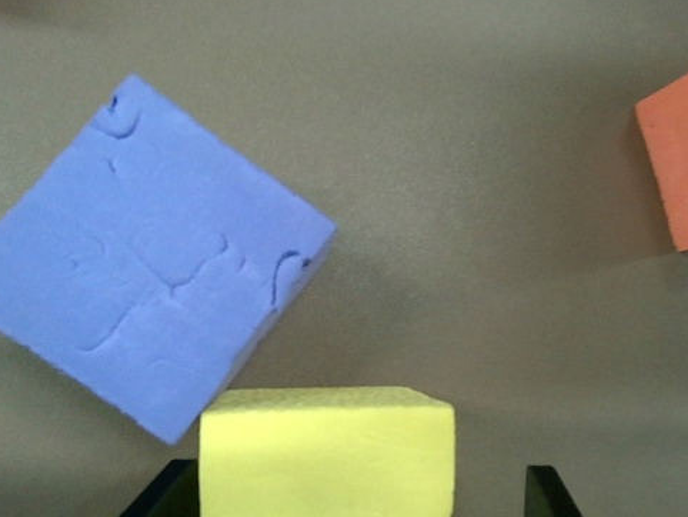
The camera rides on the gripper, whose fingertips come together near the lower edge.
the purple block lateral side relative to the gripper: Left.
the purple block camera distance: 11.9 centimeters.
